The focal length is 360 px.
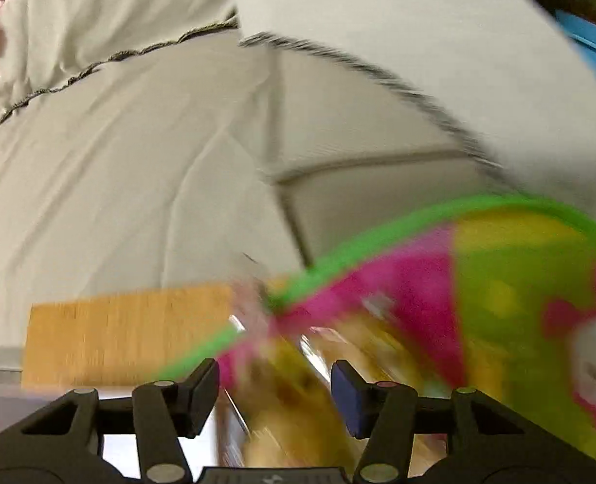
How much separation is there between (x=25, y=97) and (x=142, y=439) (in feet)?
2.51

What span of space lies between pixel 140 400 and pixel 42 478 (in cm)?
3.8

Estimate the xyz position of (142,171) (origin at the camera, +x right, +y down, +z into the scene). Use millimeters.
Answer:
(-173, -83, 373)

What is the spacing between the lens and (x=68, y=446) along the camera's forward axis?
51mm

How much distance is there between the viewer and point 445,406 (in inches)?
3.19

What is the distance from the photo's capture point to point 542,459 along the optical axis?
1.89 inches

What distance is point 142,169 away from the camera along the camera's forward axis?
374 millimetres

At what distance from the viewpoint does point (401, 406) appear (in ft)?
0.26

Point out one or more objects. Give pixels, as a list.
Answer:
- blurred clear snack bag [298,420]

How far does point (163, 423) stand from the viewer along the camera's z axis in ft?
0.22

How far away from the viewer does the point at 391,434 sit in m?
0.07

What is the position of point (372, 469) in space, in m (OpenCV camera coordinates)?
(0.014, 0.040, 0.054)

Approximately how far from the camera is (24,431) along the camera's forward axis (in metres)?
0.06

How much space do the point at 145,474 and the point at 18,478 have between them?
0.03 meters

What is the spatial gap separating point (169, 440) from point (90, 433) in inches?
0.76
